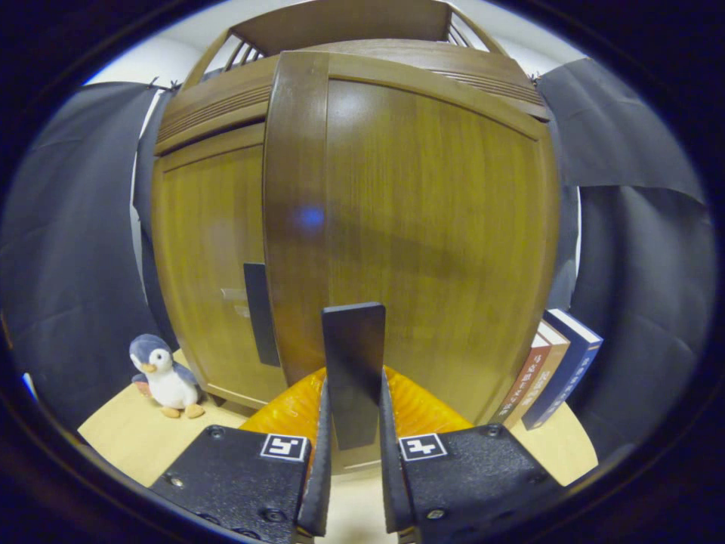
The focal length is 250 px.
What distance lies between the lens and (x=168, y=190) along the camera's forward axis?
0.252m

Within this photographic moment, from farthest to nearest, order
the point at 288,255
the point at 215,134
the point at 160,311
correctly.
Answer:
the point at 160,311
the point at 215,134
the point at 288,255

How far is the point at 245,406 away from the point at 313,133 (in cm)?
60.8

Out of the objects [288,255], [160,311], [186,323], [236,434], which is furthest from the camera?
[160,311]

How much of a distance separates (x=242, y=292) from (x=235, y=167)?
17.6 centimetres

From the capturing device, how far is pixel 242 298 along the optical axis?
0.915 feet

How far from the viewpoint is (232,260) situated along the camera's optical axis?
267 mm

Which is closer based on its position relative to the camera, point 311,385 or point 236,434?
point 236,434

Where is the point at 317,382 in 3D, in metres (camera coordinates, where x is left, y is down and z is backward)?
(0.024, 0.068, -0.117)

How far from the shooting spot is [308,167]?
0.392ft

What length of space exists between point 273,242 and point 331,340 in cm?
6.8

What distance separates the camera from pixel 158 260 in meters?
0.283

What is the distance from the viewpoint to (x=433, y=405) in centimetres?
9.1

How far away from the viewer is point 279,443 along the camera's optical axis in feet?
0.191

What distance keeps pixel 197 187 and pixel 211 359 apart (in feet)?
1.032

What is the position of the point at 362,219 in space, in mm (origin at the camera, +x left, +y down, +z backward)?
(0, -35, -139)

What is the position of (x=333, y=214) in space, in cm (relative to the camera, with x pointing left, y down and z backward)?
(1.6, -3.7, -13.2)

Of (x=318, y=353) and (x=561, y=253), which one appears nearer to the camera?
(x=318, y=353)

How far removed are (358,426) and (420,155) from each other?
0.647 ft

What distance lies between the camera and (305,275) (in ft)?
0.447

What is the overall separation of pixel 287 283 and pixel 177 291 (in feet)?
0.963

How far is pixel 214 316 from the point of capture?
0.299m
